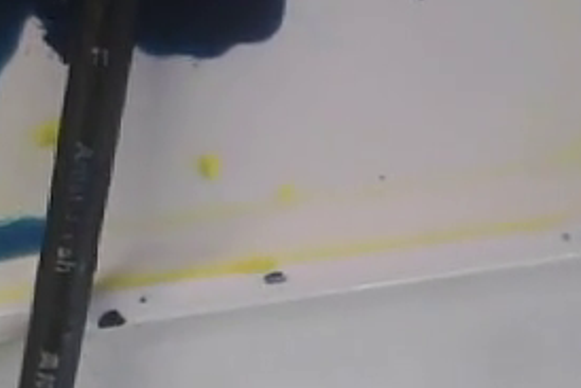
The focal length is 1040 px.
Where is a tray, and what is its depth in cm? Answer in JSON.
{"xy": [353, 234], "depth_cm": 22.8}
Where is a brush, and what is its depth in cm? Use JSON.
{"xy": [45, 350], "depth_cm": 21.5}
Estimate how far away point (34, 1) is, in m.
0.230
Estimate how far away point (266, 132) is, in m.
0.229
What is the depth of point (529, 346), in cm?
22.6
